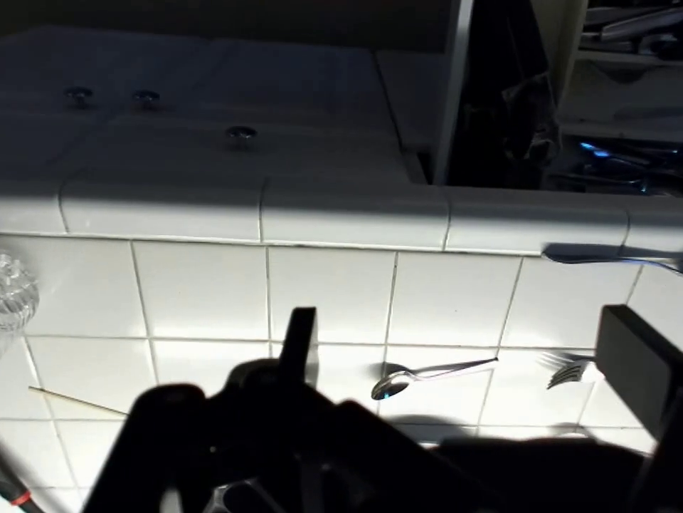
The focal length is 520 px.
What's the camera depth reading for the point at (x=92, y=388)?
0.532 m

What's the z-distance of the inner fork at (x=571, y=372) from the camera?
0.515 m

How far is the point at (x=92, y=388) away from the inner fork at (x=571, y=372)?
0.481 m

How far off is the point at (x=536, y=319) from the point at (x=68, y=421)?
0.487 m

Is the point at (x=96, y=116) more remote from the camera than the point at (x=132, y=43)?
no

